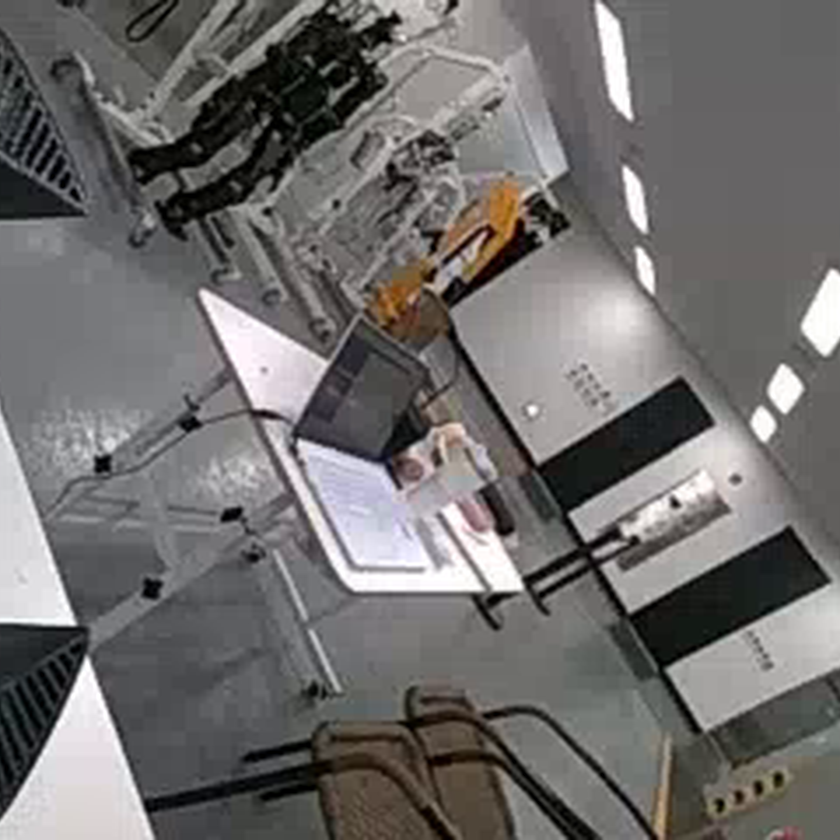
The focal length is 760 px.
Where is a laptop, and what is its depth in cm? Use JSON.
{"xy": [372, 379], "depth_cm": 137.3}
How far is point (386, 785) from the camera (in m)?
1.479
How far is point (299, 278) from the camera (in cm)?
486.8
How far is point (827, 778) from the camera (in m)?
6.637
